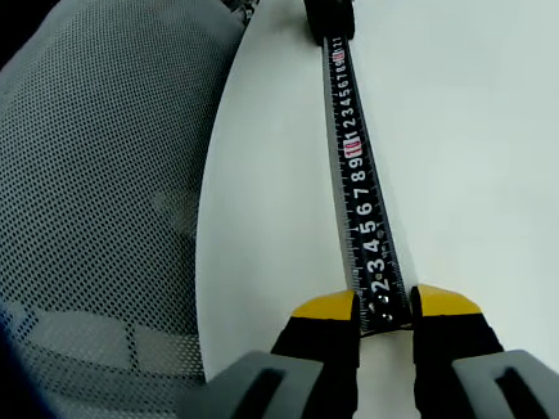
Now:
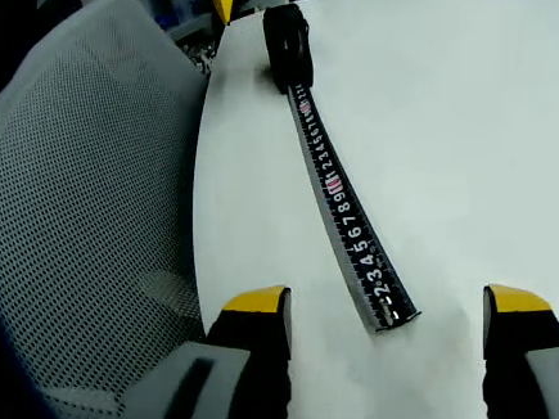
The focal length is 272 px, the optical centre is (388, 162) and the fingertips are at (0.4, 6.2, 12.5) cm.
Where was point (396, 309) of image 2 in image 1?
[391, 311]
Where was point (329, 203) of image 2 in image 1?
[342, 168]
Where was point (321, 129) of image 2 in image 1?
[352, 82]
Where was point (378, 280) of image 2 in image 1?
[379, 273]
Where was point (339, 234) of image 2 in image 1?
[346, 207]
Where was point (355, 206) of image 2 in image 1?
[371, 177]
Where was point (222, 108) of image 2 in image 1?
[256, 55]
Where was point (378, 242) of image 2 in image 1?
[388, 226]
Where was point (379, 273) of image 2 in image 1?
[382, 264]
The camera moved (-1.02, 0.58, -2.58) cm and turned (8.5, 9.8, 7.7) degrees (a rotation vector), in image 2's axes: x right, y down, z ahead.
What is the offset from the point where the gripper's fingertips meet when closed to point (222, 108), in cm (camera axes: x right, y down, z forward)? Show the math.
In image 1: (256, 55)
Lens distortion: too large to triangulate
Estimated depth ~ 26.5 cm
Right of the camera ~ -18.9 cm
Down from the camera ~ -6.2 cm
Offset = (right, down, depth) - fingertips = (-18.9, -6.2, 26.5) - (0.4, 6.2, 12.5) = (-19.3, -12.4, 14.0) cm
Between the fingers? no
